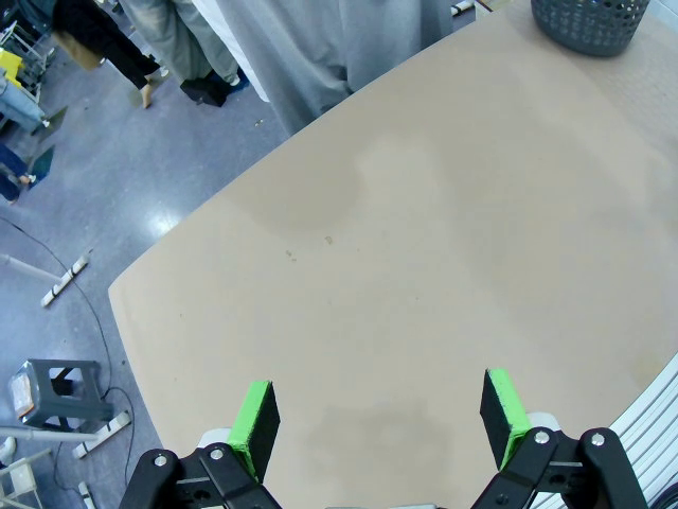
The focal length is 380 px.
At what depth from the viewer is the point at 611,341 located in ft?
1.184

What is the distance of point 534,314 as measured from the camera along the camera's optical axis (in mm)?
401

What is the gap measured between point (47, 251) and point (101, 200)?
588mm

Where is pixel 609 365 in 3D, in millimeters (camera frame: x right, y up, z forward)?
(316, -124, 354)

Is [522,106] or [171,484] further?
[522,106]

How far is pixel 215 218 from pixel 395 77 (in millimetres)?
361

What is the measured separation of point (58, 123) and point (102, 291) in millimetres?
1907

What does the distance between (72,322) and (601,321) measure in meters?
2.278

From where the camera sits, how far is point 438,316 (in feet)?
1.423

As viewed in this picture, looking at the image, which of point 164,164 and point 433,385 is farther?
point 164,164

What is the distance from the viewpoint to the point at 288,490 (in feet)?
1.362

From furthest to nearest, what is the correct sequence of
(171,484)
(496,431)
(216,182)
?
(216,182), (496,431), (171,484)

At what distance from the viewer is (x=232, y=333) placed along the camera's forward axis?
50.1 centimetres

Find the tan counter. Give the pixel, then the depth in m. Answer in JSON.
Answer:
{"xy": [424, 245], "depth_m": 0.465}

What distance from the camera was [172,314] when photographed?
539mm

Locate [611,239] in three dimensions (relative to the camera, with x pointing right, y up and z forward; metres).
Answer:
(0.345, 0.024, 0.395)

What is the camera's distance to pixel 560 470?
0.076 metres

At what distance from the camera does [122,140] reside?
209.6 centimetres
